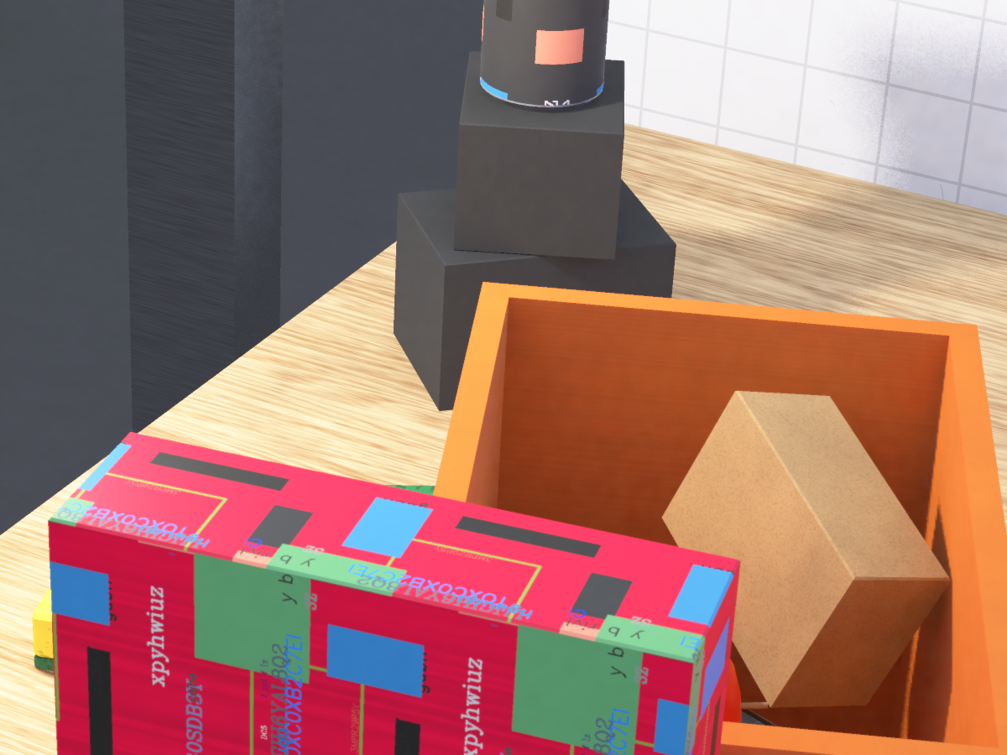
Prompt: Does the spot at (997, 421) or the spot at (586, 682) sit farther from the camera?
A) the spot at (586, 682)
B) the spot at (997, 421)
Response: B)

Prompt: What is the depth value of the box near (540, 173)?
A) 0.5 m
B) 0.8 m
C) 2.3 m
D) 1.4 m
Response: D)

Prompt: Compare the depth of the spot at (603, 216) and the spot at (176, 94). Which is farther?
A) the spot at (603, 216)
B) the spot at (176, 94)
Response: B)

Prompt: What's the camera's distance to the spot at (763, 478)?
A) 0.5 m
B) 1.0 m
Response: B)

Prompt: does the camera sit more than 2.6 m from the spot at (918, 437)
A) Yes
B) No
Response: B)

